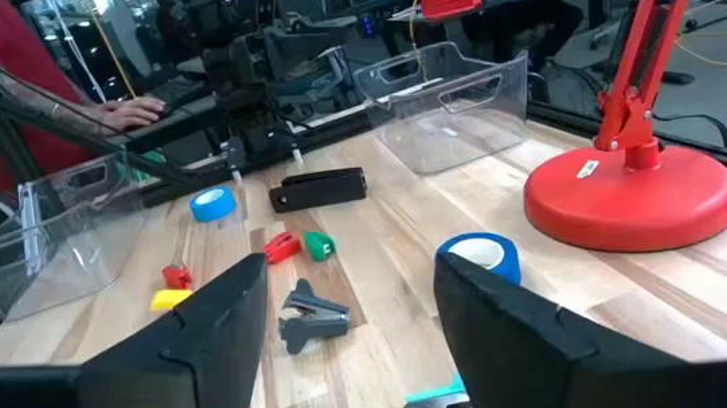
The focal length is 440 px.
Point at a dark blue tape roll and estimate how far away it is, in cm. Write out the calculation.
Location: (214, 203)
Opposite edges: (193, 211), (234, 197)
Apparent size = √((234 - 193)² + (211 - 197)²) = 43 px
Physical size ≈ 6.0 cm
Distance from the camera = focal length × physical size / apparent size = 440 × 6.0 / 43 = 61.4 cm
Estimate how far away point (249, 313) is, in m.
0.09
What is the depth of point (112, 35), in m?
3.41
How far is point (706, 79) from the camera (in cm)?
264.4
